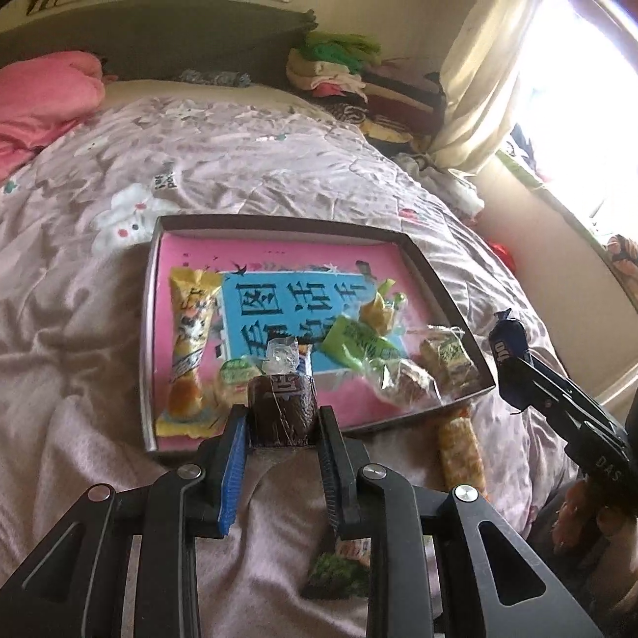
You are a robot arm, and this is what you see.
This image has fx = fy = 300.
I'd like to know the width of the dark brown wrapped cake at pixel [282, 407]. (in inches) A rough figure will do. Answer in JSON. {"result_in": 1}
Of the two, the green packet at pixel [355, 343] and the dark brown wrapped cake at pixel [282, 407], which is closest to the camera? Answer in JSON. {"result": "dark brown wrapped cake"}
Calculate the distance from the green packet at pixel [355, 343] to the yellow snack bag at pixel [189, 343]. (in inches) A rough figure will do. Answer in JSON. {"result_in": 6}
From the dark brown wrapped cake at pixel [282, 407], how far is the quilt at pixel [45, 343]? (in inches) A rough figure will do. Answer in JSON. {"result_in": 8}
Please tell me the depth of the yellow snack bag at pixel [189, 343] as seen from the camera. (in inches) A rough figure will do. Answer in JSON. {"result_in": 7}
